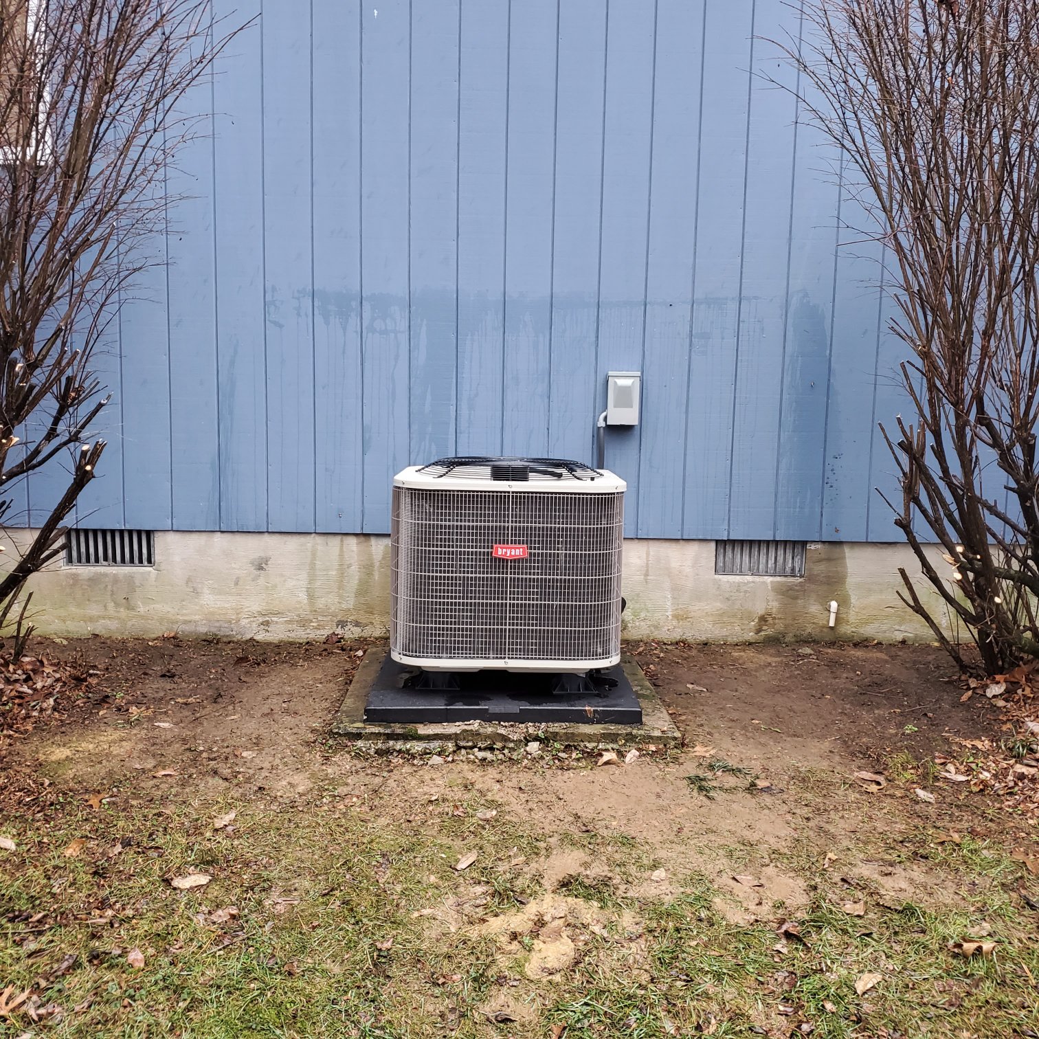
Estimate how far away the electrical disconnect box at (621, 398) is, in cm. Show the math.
Edges: (624, 372), (622, 425)
Real size ~ 30.7 cm
Size in pixels = sqrt((624 - 622)**2 + (425 - 372)**2) = 53 px
Focal length ~ 820 px
Depth = focal length * real size / size in pixels = 820 * 30.7 / 53 = 475.0 cm
